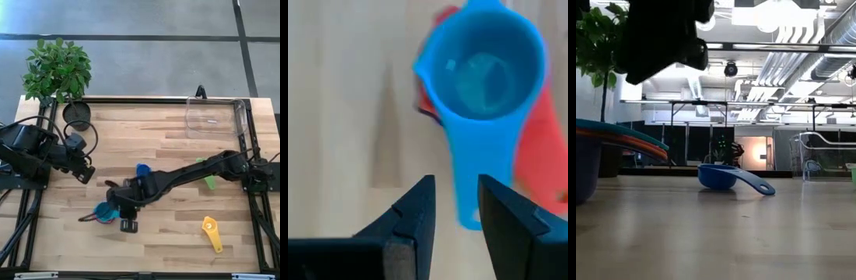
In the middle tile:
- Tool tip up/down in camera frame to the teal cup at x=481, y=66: up
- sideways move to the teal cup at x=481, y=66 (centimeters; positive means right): 2.2
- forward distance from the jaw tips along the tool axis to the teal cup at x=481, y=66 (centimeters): 8.9
